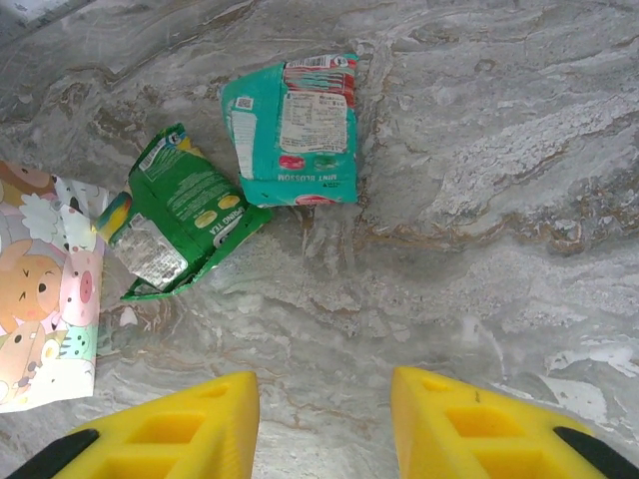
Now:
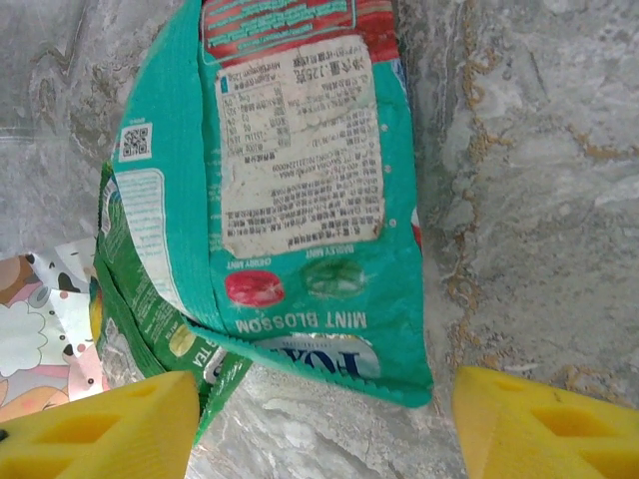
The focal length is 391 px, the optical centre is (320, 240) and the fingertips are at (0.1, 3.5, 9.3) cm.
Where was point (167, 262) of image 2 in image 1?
[251, 148]
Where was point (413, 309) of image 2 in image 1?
[352, 177]
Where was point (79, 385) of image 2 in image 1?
[69, 271]
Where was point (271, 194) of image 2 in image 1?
[301, 136]
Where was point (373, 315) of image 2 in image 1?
[339, 176]
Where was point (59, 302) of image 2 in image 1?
[66, 214]
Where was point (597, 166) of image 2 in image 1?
[412, 154]
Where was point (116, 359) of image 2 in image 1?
[141, 234]
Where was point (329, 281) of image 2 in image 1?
[323, 164]
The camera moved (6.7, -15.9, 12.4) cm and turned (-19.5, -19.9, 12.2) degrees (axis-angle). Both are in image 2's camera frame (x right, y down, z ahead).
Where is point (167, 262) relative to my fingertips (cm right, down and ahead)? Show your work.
Match in image 1: (251, 148)
Lens distortion: small
Corrected for the turn = (251, 148) rotated by (19.5, 19.9, -12.2) degrees = (352, -5)
Parallax in y = -5 - 262 = -267 px
Pixels from centre = -5 - 240 = -245 px
Depth = (focal length * move down - pixels from centre * move ahead) / parallax = (391 * (-15.9) - (-245) * 12.4) / (-267) = (-6216.9 - (-3038)) / (-267) = -3178.9 / (-267) = 11.9 cm
Right of the camera = (x - centre x) * depth / focal length = (167 - 320) * 11.9 / 391 = -4.7 cm
Down from the camera = (y - centre y) * depth / focal length = (262 - 240) * 11.9 / 391 = 0.7 cm
Offset = (right, down, depth) - fingertips = (-4.7, 0.7, 11.9) - (0.1, 3.5, 9.3) = (-4.8, -2.8, 2.6) cm
If I closed now, would that point be between the fingertips? no
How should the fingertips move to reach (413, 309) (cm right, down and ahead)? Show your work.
Match in image 1: (352, 177)
Lens distortion: small
Corrected for the turn = (352, 177) rotated by (19.5, 19.9, -12.2) degrees = (479, -12)
Parallax in y = -12 - 309 = -321 px
Pixels from centre = -12 - 240 = -252 px
Depth = (focal length * move down - pixels from centre * move ahead) / parallax = (391 * (-15.9) - (-252) * 12.4) / (-321) = (-6216.9 - (-3124.8)) / (-321) = -3092.1 / (-321) = 9.6 cm
Right of the camera = (x - centre x) * depth / focal length = (413 - 320) * 9.6 / 391 = 2.3 cm
Down from the camera = (y - centre y) * depth / focal length = (309 - 240) * 9.6 / 391 = 1.7 cm
Offset = (right, down, depth) - fingertips = (2.3, 1.7, 9.6) - (0.1, 3.5, 9.3) = (2.2, -1.8, 0.3) cm
If I closed now, would that point be between the fingertips? maybe
